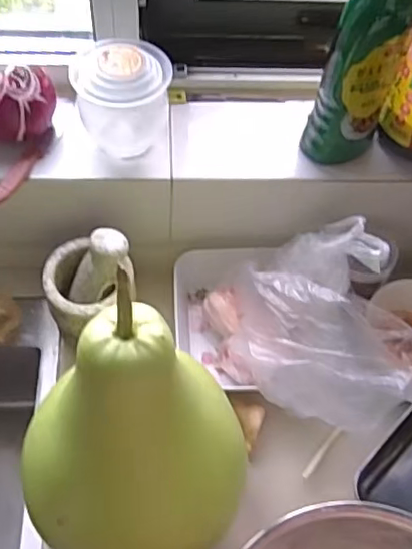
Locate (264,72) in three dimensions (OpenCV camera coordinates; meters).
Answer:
(0.074, -0.258, 0.734)

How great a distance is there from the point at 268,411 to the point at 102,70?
1.372ft

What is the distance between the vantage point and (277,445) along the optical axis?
67.0cm

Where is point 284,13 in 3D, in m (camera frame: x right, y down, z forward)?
(0.101, -0.335, 0.735)

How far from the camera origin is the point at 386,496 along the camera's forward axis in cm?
68.0

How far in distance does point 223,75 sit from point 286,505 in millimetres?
520

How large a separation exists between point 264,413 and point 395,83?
0.40 m

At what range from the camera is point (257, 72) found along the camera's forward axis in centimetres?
73.7

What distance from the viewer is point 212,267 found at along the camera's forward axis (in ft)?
2.50

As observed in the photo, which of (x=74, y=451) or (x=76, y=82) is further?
(x=76, y=82)

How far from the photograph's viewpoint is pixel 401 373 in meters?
0.56

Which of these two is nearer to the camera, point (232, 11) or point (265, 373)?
point (265, 373)

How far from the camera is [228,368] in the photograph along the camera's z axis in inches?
27.49

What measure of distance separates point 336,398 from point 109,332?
1.027ft

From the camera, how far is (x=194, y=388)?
482 millimetres

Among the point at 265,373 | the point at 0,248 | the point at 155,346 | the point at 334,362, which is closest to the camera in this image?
the point at 155,346

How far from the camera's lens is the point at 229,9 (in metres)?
0.72

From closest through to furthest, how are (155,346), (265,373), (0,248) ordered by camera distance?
(155,346) < (265,373) < (0,248)

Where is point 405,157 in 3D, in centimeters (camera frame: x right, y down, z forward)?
(24.6, -14.4, 71.3)

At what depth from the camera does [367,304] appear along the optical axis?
2.316ft

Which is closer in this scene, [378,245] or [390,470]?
[378,245]

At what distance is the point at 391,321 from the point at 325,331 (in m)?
0.15

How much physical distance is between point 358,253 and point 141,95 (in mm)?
284
